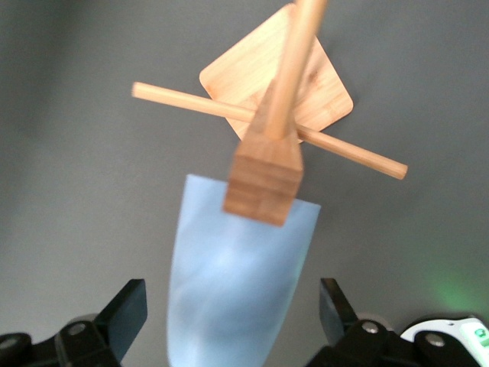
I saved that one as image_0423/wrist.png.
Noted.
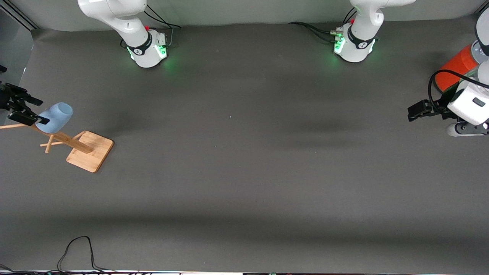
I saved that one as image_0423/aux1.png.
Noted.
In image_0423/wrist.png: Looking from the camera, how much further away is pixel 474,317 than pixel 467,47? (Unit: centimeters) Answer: 14.9 centimeters
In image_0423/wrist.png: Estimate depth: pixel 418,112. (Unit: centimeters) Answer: 40.5 centimeters
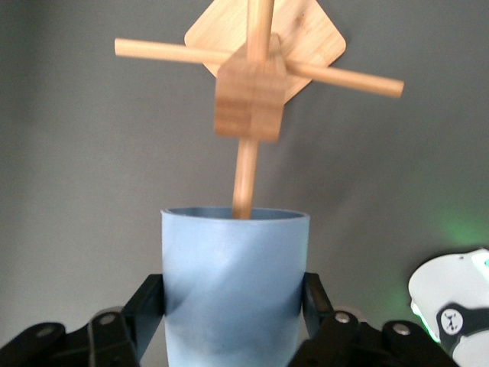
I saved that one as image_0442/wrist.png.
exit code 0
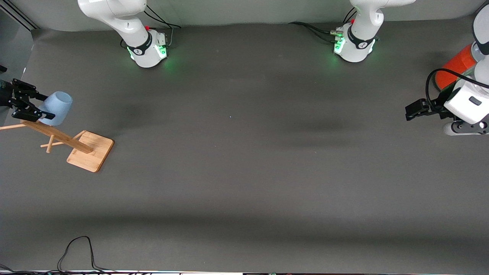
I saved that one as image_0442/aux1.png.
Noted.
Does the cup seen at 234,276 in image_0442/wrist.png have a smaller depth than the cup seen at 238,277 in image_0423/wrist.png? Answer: yep
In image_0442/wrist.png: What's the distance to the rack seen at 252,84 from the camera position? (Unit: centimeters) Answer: 10.4 centimeters
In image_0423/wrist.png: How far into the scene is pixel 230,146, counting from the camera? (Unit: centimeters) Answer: 45.8 centimeters
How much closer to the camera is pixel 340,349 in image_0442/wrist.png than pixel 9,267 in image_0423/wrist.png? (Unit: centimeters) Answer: 52.8 centimeters
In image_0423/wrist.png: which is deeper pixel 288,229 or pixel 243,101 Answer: pixel 243,101
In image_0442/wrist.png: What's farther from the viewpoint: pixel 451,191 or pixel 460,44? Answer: pixel 451,191
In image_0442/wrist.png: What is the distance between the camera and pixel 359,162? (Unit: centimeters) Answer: 47.4 centimeters
